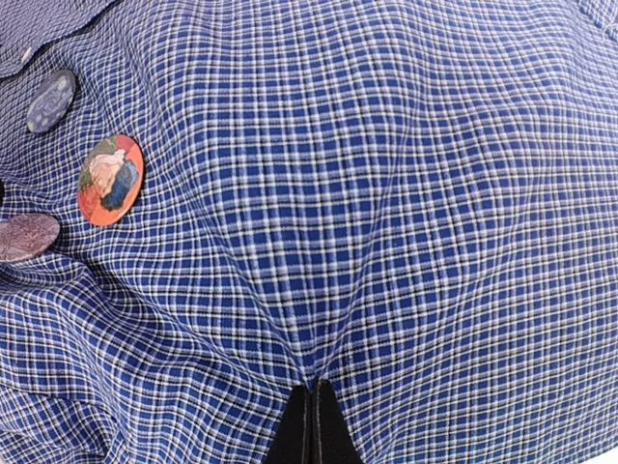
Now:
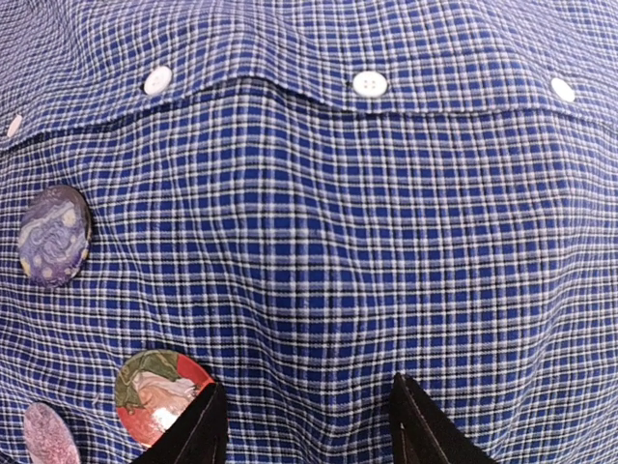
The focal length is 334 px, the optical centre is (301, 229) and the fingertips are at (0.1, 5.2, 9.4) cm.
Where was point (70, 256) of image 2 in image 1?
[60, 105]
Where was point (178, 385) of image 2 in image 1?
[115, 156]
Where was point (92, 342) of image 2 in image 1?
[69, 157]
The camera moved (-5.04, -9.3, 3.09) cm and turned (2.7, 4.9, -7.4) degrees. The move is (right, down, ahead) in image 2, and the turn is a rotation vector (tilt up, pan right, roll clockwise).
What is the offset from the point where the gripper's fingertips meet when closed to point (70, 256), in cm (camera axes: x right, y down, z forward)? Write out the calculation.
Match in image 1: (60, 105)
Lens distortion: too large to triangulate
Depth ≈ 10.9 cm
Right of the camera ≈ -9.1 cm
Down from the camera ≈ 1.1 cm
From the fingertips = (right, down, depth) − fingertips = (-9.1, 1.1, 10.9) − (0.1, 5.2, 9.4) = (-9.2, -4.1, 1.5) cm
Between the fingers? no
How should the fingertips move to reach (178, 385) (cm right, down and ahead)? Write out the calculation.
Match in image 1: (115, 156)
Lens distortion: too large to triangulate
Depth ≈ 10.1 cm
Right of the camera ≈ -4.2 cm
Down from the camera ≈ 5.4 cm
From the fingertips = (right, down, depth) − fingertips = (-4.2, 5.4, 10.1) − (0.1, 5.2, 9.4) = (-4.3, 0.2, 0.7) cm
Between the fingers? maybe
